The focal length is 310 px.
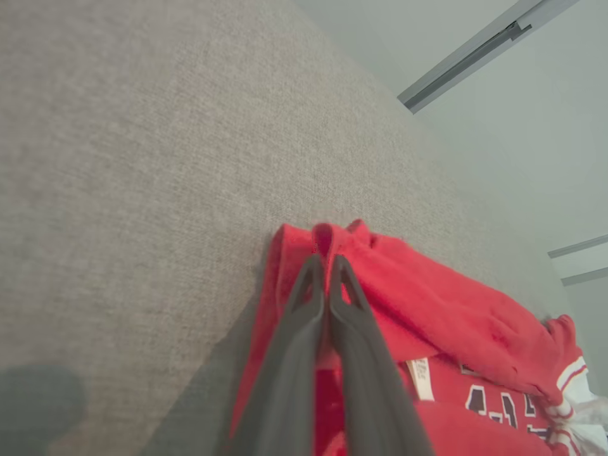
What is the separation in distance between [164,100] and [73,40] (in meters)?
0.033

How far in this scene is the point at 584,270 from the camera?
1.045m

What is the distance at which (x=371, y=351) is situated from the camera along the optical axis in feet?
0.221

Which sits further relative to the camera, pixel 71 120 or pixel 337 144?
pixel 337 144

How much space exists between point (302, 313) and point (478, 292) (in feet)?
0.584

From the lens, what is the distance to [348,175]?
18.7cm

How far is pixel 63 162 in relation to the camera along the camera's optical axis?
9.6 cm

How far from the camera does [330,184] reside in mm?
171

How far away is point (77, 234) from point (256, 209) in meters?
0.061

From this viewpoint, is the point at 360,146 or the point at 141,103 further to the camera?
the point at 360,146

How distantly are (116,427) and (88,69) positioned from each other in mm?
113

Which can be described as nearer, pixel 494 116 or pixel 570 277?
pixel 494 116

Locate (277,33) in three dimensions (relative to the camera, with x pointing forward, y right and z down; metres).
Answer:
(0.205, -0.016, -0.125)

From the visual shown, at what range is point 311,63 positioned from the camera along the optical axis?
21.7 centimetres

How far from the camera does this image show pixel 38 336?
0.078 meters

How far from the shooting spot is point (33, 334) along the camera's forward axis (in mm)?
78

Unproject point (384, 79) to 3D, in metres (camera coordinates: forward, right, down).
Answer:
(0.603, 0.157, -0.290)
